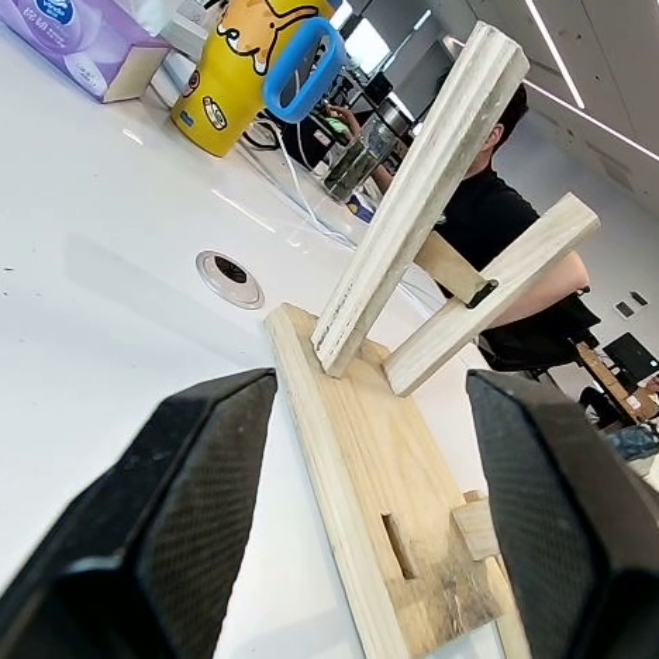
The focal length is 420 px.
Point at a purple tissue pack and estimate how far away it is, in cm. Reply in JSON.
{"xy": [71, 21], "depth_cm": 33.3}
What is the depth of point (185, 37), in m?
0.524
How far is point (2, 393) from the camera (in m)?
0.157
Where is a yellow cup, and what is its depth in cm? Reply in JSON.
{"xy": [271, 24], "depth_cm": 40.7}
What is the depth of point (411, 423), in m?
0.336
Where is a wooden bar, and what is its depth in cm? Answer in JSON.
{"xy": [490, 68], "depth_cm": 21.4}
